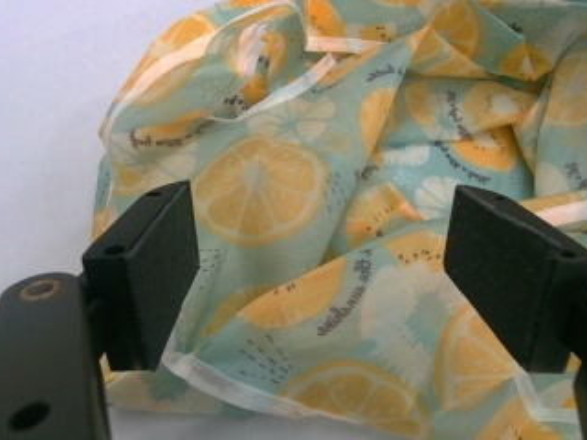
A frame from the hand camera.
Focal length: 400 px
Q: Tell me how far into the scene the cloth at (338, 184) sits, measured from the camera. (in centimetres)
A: 15.0 centimetres
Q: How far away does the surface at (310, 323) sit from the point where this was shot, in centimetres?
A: 12.9 centimetres
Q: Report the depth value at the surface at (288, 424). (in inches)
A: 5.8 inches
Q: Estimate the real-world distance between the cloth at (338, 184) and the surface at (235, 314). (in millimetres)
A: 60 millimetres
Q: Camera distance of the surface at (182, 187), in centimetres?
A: 10.0 centimetres
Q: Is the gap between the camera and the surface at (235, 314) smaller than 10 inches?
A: yep
